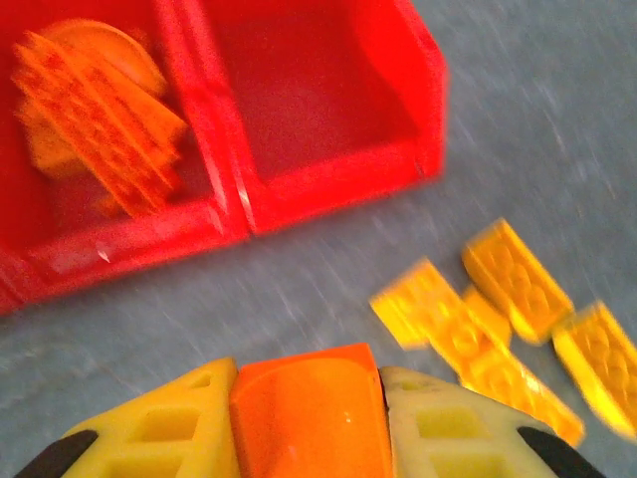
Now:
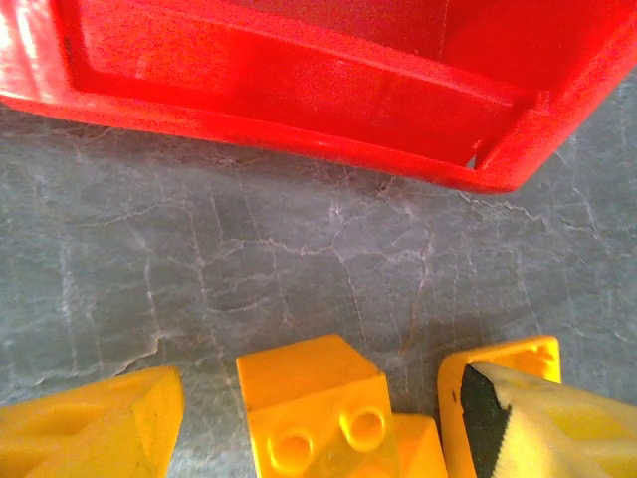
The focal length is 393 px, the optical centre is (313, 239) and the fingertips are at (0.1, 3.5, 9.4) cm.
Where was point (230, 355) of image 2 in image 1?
[364, 302]
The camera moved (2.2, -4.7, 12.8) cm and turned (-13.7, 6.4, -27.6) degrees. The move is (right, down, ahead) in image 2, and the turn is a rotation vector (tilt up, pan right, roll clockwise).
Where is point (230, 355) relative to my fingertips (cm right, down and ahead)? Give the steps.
In image 1: (364, 302)
Lens distortion: small
With the camera's turn undone = (364, 302) rotated by (13.7, -6.4, 27.6) degrees = (309, 217)
Disparity in y = 217 - 355 = -138 px
Pixels from centre = 217 - 239 = -22 px
Depth = (focal length × move down - pixels from centre × move ahead) / disparity = (393 × (-4.7) - (-22) × 12.8) / (-138) = (-1847.1 - (-281.6)) / (-138) = -1565.5 / (-138) = 11.3 cm
Right of the camera = (x - centre x) × depth / focal length = (230 - 313) × 11.3 / 393 = -2.4 cm
Down from the camera = (y - centre y) × depth / focal length = (355 - 239) × 11.3 / 393 = 3.3 cm
Offset = (right, down, depth) - fingertips = (-2.4, 3.3, 11.3) - (0.1, 3.5, 9.4) = (-2.5, -0.2, 1.9) cm
Would the fingertips close on that exact spot? no
